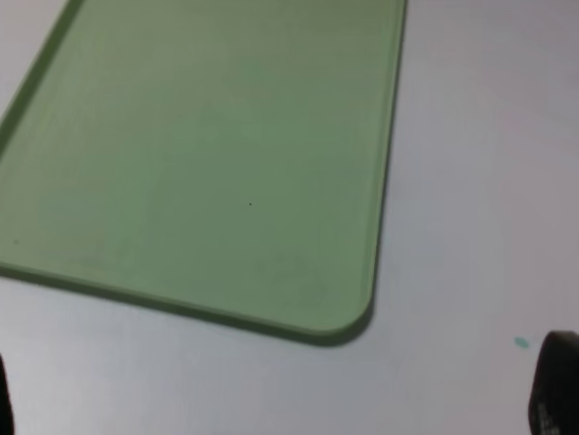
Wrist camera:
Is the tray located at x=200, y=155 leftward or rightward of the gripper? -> Hmm, left.
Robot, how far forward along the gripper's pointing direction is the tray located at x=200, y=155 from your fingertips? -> 32.7 centimetres in the pointing direction.
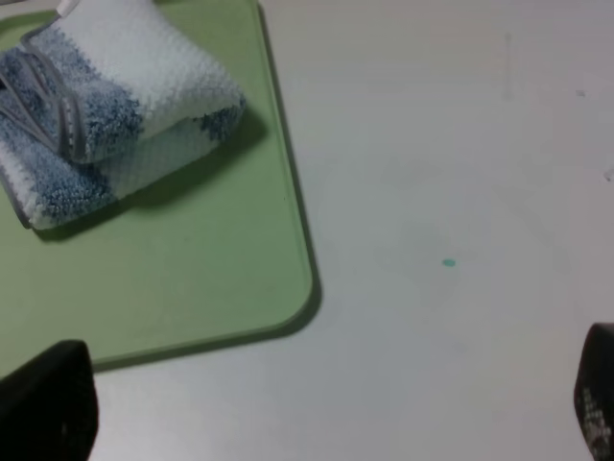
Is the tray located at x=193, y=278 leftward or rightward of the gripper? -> Hmm, left.
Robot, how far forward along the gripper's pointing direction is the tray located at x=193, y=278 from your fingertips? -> 25.3 centimetres in the pointing direction.
